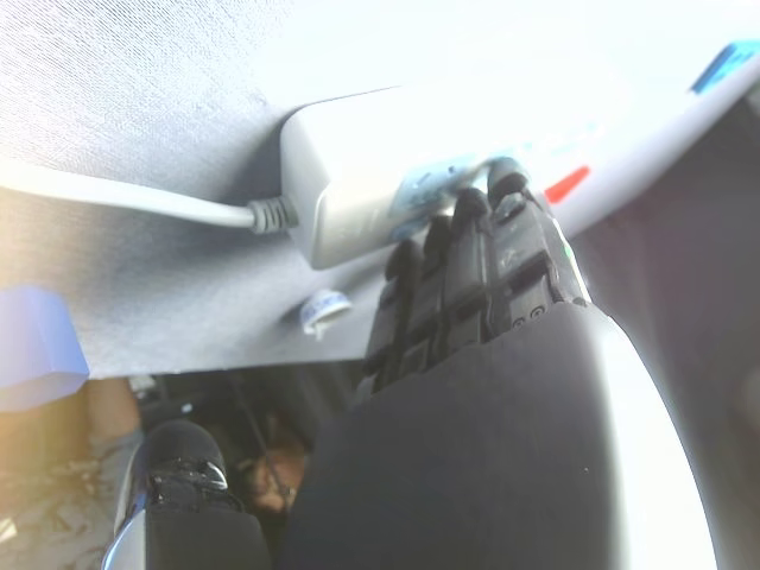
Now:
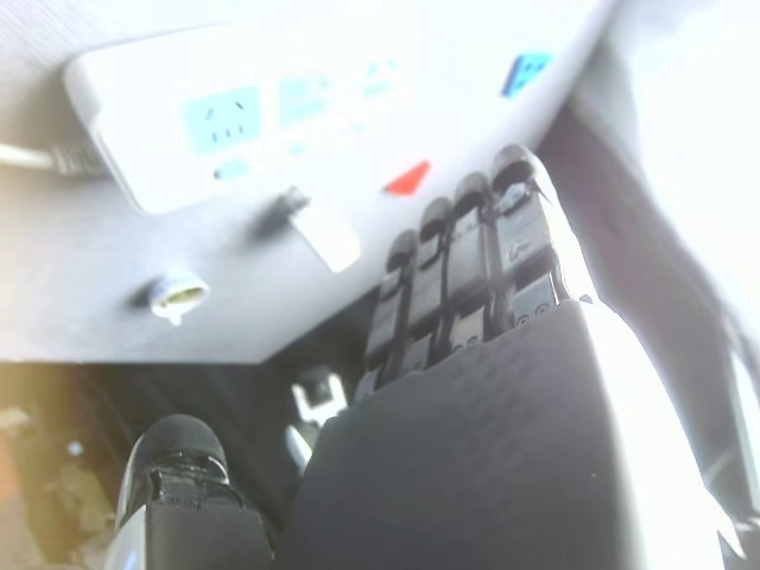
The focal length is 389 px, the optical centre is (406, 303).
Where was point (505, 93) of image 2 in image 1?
[694, 89]
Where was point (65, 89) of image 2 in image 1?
[281, 145]
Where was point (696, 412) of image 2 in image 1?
out of view
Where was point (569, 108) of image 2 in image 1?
[746, 99]
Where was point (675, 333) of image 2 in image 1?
out of view
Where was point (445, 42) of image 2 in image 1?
[665, 42]
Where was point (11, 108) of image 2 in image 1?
[225, 168]
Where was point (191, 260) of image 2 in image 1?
[340, 281]
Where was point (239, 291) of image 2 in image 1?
[368, 301]
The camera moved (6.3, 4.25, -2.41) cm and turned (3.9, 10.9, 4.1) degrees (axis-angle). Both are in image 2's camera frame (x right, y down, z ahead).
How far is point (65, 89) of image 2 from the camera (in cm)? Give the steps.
In image 1: (281, 145)
Lens distortion: too large to triangulate
Depth: about 14.9 cm
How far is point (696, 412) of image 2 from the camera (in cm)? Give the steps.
In image 1: out of view, so can't triangulate
Depth: about 58.8 cm
